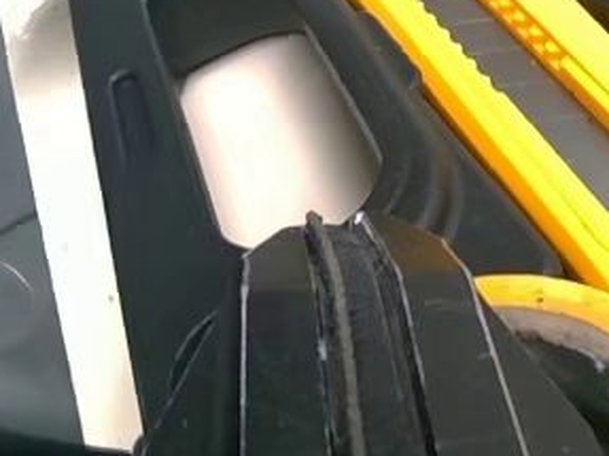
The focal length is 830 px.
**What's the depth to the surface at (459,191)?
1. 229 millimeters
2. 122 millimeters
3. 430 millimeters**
2.

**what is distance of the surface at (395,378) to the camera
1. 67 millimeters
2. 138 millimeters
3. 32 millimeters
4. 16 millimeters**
1.

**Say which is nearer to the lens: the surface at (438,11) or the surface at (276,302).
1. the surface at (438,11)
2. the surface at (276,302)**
2.

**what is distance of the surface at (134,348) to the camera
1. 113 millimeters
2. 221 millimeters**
1.

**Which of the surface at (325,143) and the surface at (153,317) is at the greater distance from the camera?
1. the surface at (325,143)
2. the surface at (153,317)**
1.

